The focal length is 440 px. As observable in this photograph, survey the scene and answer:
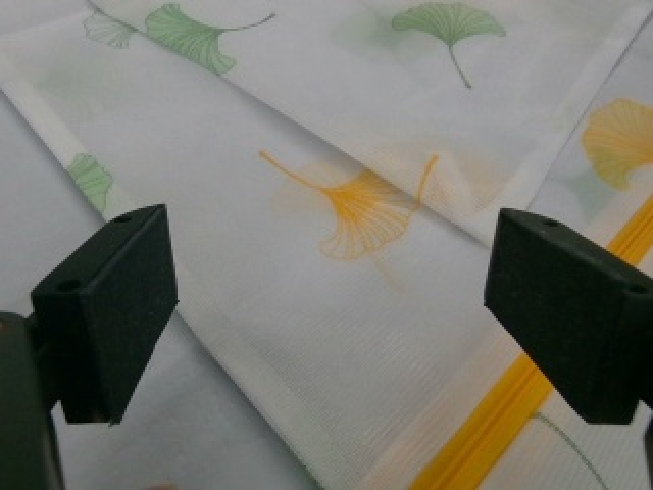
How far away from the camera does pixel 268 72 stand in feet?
0.626

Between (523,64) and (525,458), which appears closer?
(525,458)

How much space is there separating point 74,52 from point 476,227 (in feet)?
0.589

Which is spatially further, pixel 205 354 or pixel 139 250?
pixel 205 354

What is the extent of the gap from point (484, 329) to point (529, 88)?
0.128m

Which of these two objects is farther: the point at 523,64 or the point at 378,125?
the point at 523,64

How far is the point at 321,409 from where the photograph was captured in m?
0.120

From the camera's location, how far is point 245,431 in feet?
0.378

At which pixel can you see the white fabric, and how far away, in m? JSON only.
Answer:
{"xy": [296, 235], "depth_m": 0.150}

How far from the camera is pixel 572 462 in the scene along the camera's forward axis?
0.394 ft

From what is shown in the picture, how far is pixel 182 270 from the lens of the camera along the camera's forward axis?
0.447 ft

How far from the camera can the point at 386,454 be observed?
0.116 metres

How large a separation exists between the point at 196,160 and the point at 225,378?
0.266 feet

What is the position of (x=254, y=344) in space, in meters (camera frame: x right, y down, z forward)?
(-0.021, 0.029, 0.127)

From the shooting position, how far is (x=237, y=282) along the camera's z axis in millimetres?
137

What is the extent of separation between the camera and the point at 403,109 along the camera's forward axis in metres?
0.190

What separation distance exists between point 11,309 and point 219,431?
71 mm

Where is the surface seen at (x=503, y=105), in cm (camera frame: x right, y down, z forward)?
(7.8, -6.2, 20.0)
